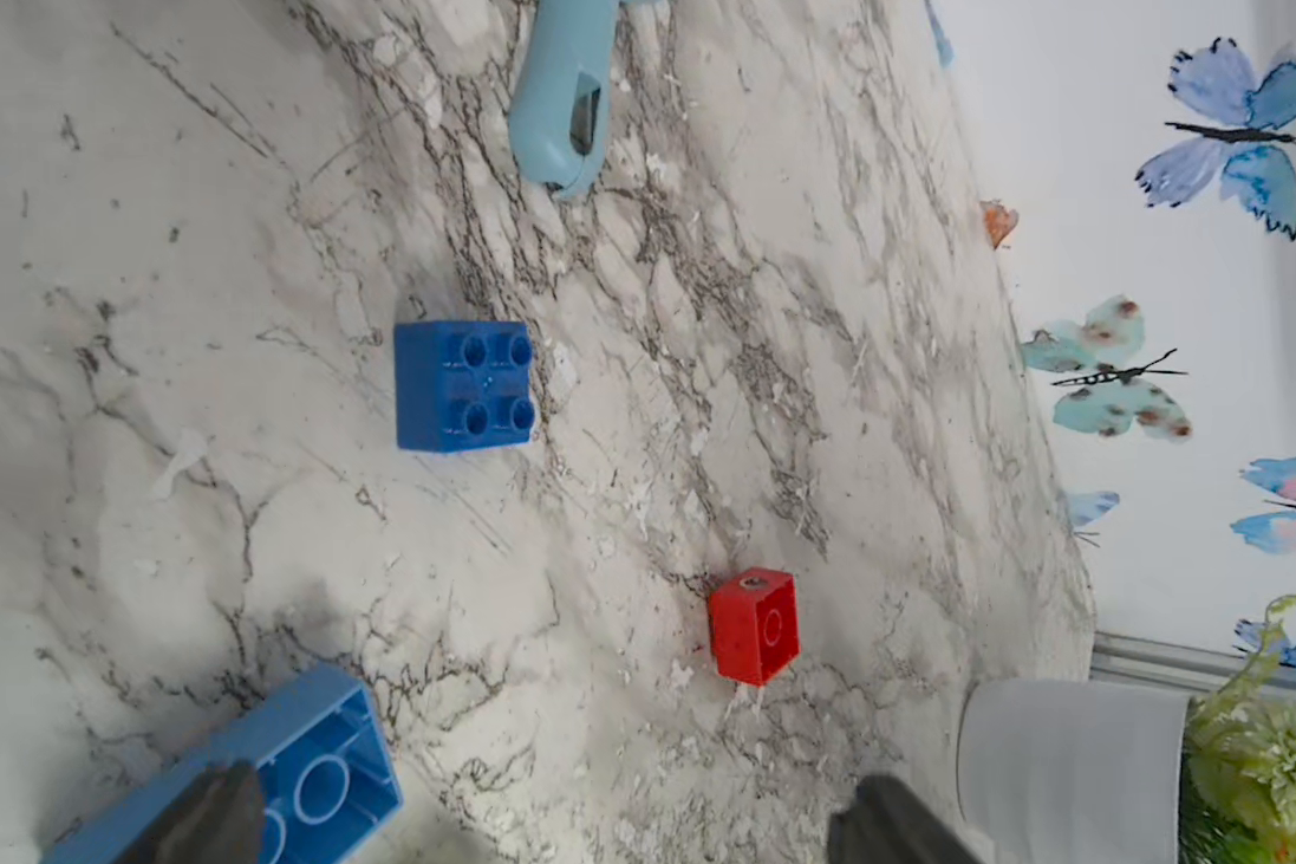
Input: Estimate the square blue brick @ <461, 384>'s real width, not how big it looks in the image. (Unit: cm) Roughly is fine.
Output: Approx. 4 centimetres.
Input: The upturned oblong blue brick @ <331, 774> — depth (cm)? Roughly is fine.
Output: Approx. 17 centimetres.
